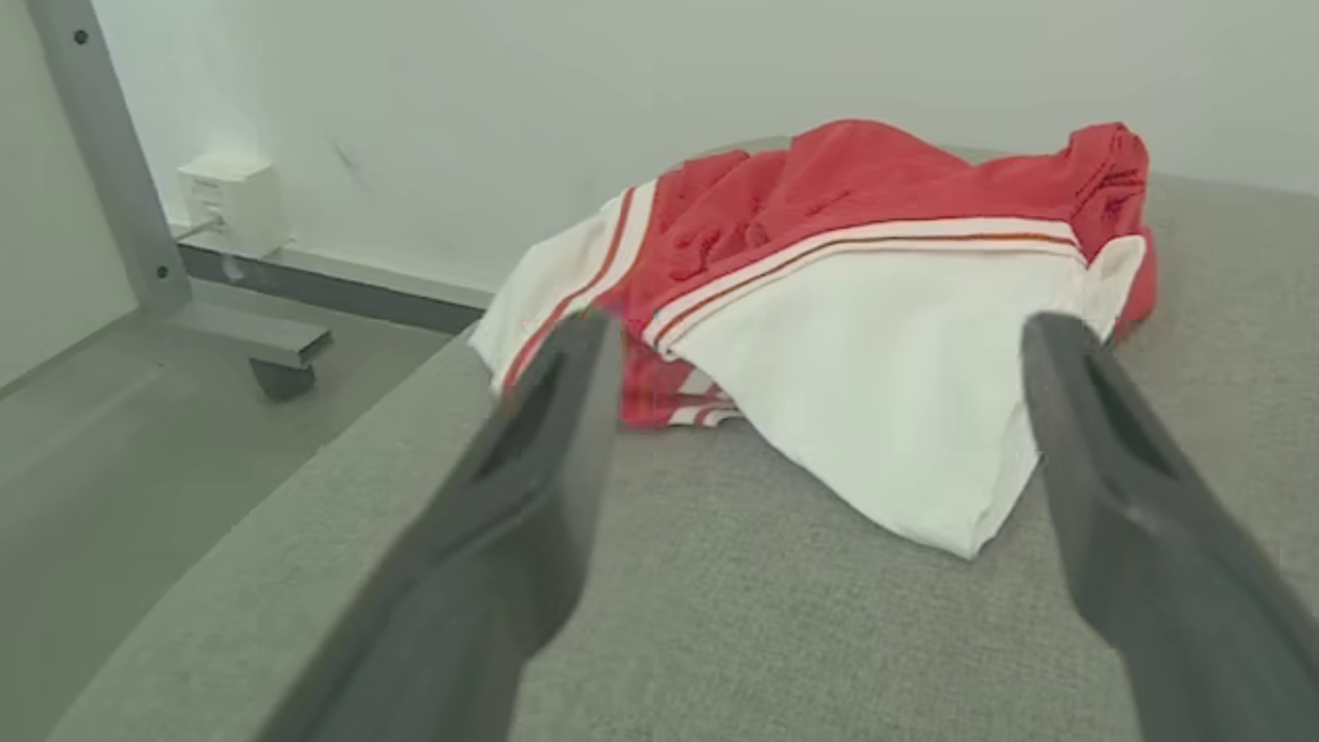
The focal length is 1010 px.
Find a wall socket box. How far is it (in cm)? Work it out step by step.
Pixel: (231, 190)
Edge pixels: (219, 152), (248, 255)
Apparent size = √((248 − 219)² + (255 − 152)²) = 107 px
Real size ≈ 10.6 cm
Distance from the camera = focal length × real size ÷ apparent size = 1010 × 10.6 ÷ 107 = 100.1 cm
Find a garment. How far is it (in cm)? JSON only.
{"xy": [827, 273], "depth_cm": 33.2}
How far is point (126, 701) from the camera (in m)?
0.260
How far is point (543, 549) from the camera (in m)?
0.081
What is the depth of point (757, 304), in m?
0.321
